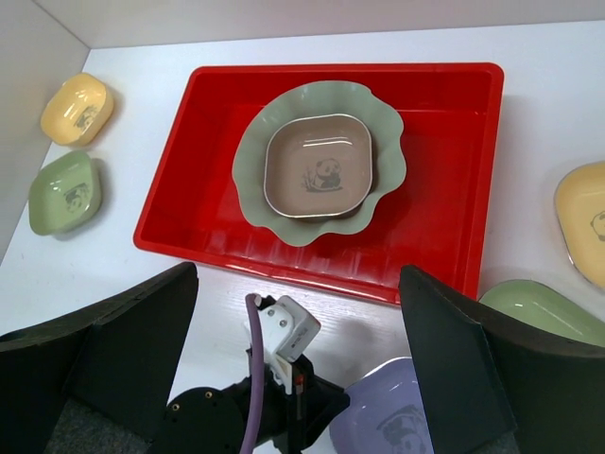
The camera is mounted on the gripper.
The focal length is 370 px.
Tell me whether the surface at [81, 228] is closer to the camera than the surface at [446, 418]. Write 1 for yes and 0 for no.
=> 0
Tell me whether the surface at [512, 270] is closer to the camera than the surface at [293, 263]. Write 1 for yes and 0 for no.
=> 1
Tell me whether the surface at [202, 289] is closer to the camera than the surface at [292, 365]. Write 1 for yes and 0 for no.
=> 0
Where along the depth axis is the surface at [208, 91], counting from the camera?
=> around 0.57 m
